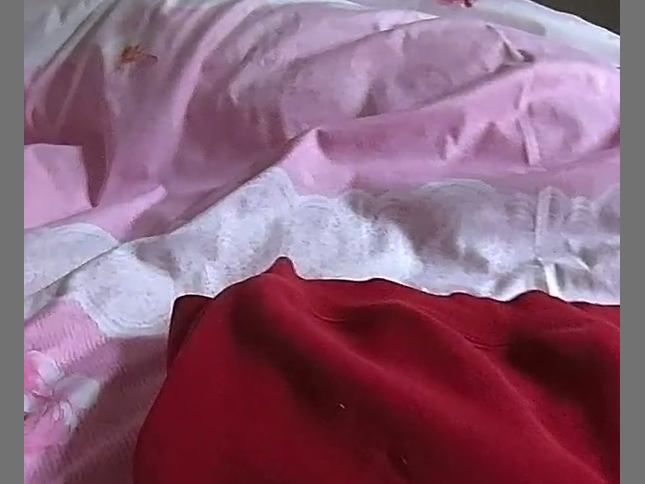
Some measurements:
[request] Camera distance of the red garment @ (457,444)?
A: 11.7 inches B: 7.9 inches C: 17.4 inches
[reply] B
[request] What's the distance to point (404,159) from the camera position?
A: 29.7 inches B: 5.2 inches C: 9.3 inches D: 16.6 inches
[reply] D
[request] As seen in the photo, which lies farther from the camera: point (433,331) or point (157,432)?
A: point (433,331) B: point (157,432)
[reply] A
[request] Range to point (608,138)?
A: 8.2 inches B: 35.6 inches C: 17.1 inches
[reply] C
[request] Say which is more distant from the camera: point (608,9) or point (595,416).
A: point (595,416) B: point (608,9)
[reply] B
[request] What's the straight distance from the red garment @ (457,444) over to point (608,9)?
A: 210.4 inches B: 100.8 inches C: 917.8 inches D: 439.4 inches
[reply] B
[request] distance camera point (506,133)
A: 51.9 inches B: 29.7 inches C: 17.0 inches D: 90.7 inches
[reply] C
